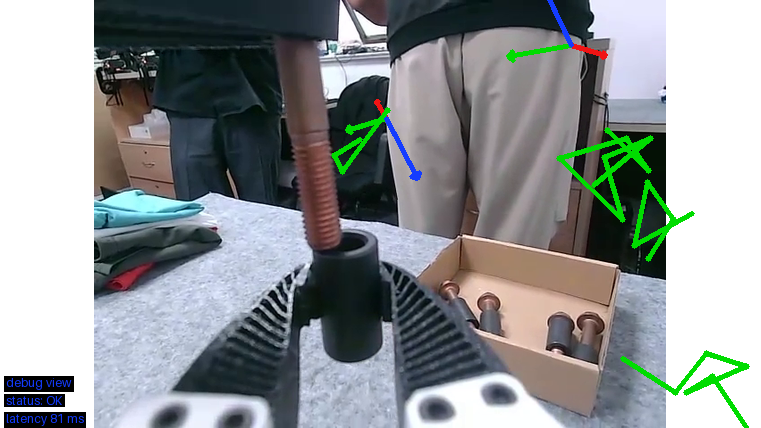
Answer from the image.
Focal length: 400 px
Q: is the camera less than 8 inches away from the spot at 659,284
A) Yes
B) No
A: B
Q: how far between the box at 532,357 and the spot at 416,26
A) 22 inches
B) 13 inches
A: A
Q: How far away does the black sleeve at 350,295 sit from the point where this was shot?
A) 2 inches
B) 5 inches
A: B
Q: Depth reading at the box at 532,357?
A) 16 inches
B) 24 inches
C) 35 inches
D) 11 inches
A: D
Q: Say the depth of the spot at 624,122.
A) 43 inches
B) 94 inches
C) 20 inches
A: A
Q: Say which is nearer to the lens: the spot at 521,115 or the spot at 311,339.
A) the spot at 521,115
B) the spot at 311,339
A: B
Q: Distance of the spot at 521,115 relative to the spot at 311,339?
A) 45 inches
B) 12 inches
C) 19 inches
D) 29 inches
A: C
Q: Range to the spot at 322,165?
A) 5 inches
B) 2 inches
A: A
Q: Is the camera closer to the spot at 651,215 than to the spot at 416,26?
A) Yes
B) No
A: B
